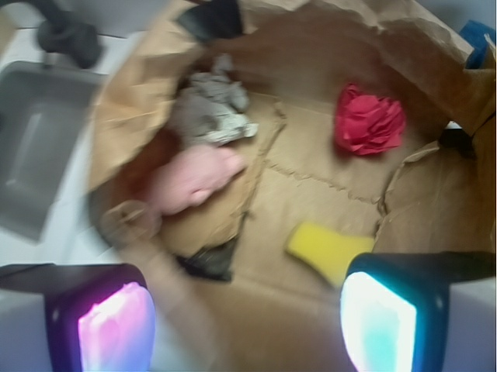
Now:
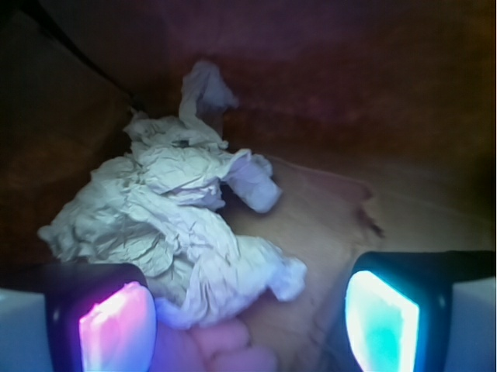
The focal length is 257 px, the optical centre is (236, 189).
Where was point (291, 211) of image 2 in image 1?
[251, 111]
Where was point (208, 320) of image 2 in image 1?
[225, 139]
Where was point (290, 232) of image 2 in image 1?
[251, 119]
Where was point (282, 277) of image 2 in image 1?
[248, 126]
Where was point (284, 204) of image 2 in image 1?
[248, 108]
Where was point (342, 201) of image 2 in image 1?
[271, 106]
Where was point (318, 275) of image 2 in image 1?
[261, 133]
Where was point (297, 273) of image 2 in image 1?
[253, 127]
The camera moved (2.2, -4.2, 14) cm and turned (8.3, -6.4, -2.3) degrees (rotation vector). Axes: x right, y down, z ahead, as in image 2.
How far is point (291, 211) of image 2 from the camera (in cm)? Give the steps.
In image 1: (251, 111)
Lens distortion: small
Without the rotation = (251, 111) rotated by (-8.3, 6.4, 2.3) degrees = (282, 151)
Shift in y = 151 - 211 = -60 px
Pixels from centre = 151 - 189 = -38 px
Depth = (focal length · move down - pixels from centre · move ahead) / shift = (257 · (-4.2) - (-38) · 14) / (-60) = (-1079.4 - (-532)) / (-60) = -547.4 / (-60) = 9.1 cm
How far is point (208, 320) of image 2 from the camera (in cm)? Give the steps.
In image 1: (225, 139)
Lens distortion: small
Without the rotation = (225, 139) rotated by (-8.3, 6.4, 2.3) degrees = (255, 177)
Shift in y = 177 - 320 = -143 px
Pixels from centre = 177 - 189 = -12 px
Depth = (focal length · move down - pixels from centre · move ahead) / shift = (257 · (-4.2) - (-12) · 14) / (-143) = (-1079.4 - (-168)) / (-143) = -911.4 / (-143) = 6.4 cm
